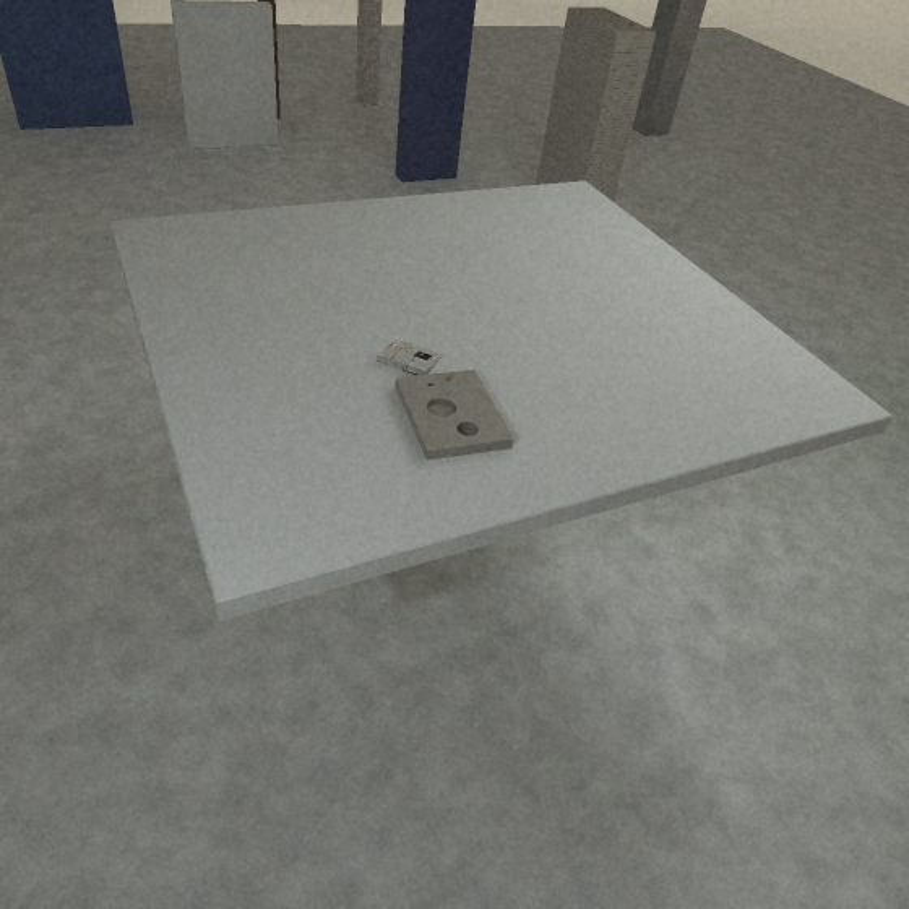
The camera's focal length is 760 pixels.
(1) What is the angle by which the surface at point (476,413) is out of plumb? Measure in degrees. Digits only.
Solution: 90
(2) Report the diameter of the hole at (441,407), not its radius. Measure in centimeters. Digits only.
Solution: 3
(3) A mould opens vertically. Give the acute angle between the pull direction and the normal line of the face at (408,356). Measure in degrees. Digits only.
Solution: 9
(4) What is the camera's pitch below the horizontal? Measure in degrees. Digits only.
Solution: 41
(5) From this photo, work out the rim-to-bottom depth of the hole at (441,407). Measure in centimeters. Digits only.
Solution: 1
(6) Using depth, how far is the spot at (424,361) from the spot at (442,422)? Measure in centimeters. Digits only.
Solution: 13
